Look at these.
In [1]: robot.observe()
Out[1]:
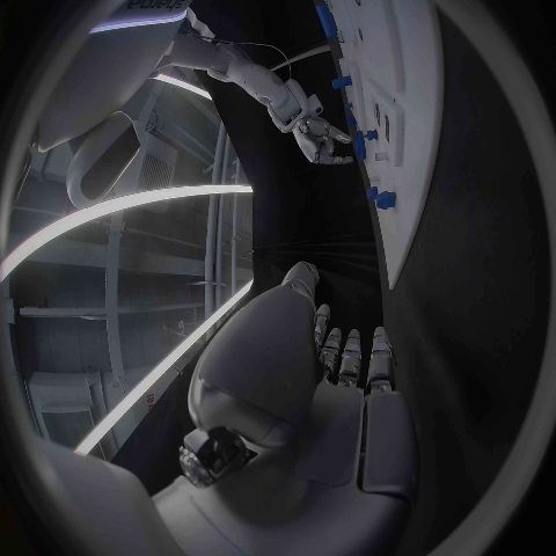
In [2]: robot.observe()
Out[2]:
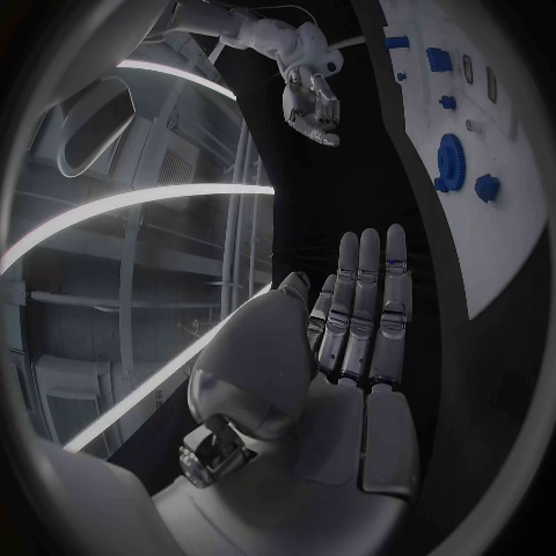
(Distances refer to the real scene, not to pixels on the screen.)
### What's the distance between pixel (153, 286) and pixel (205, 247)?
0.92 m.

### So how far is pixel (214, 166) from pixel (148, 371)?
2.88 m.

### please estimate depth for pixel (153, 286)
1.64 m.

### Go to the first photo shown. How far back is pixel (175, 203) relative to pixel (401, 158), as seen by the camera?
1.90 m.

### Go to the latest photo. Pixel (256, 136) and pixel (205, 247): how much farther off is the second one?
1.11 m.

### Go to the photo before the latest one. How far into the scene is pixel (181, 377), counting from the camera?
0.77 m.

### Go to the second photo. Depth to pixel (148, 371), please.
1.57 m.

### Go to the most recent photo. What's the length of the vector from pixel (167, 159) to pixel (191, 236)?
1.07 m.

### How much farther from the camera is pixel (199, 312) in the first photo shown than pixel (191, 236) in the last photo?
0.33 m.

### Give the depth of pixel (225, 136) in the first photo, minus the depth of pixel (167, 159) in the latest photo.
0.70 m.

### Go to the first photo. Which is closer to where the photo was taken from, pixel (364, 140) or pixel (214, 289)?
Pixel (364, 140).

